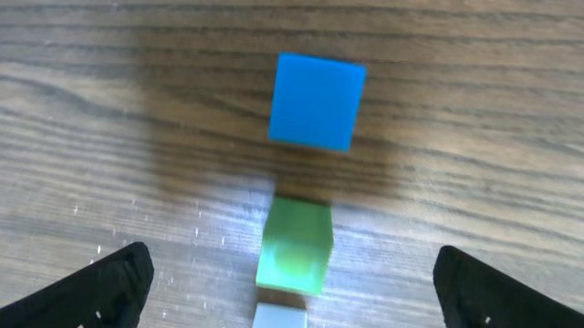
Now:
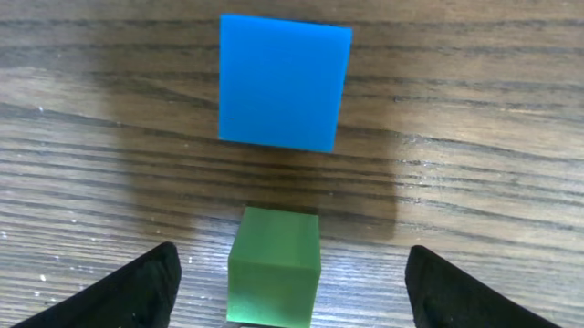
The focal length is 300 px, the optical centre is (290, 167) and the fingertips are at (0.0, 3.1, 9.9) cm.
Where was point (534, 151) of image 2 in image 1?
[503, 164]
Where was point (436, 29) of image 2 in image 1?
[427, 68]
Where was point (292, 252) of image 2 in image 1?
[311, 236]
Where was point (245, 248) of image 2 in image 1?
[275, 231]
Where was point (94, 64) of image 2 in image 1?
[171, 79]
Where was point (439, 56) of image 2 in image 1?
[429, 87]
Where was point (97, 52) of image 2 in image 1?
[175, 71]
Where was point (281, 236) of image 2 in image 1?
[302, 223]
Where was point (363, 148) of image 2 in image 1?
[370, 154]
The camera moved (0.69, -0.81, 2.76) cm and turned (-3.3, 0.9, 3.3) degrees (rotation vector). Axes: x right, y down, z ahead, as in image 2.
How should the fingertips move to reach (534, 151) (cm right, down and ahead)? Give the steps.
Match in image 1: (503, 164)
Lens distortion: small
Without the rotation = (503, 164) rotated by (3.3, -0.9, -3.3) degrees = (496, 135)
Parallax in x = 496 − 534 = -38 px
Pixels from centre = 496 − 290 = 206 px
Depth = (focal length × move right − pixels from centre × move ahead) ÷ parallax = (300 × 0.69 − 206 × 2.76) ÷ (-38) = (207 − 568.56) ÷ (-38) = -361.56 ÷ (-38) = 9.5 cm
Right of the camera = (x − centre x) × depth ÷ focal length = (534 − 290) × 9.5 ÷ 300 = 7.7 cm
Down from the camera = (y − centre y) × depth ÷ focal length = (151 − 167) × 9.5 ÷ 300 = -0.5 cm
Offset = (right, down, depth) − fingertips = (7.7, -0.5, 9.5) − (0.0, 3.1, 9.9) = (7.7, -3.6, -0.4) cm
Between the fingers? no
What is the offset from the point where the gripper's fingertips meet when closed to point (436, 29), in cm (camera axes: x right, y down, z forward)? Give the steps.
Match in image 1: (427, 68)
Lens distortion: small
Without the rotation = (427, 68) rotated by (3.3, -0.9, -3.3) degrees = (418, 41)
Parallax in x = 418 − 436 = -18 px
Pixels from centre = 418 − 290 = 128 px
Depth = (focal length × move right − pixels from centre × move ahead) ÷ parallax = (300 × 0.69 − 128 × 2.76) ÷ (-18) = (207 − 353.28) ÷ (-18) = -146.28 ÷ (-18) = 8.1 cm
Right of the camera = (x − centre x) × depth ÷ focal length = (436 − 290) × 8.1 ÷ 300 = 3.9 cm
Down from the camera = (y − centre y) × depth ÷ focal length = (29 − 167) × 8.1 ÷ 300 = -3.7 cm
Offset = (right, down, depth) − fingertips = (3.9, -3.7, 8.1) − (0.0, 3.1, 9.9) = (3.9, -6.8, -1.8) cm
Between the fingers? no
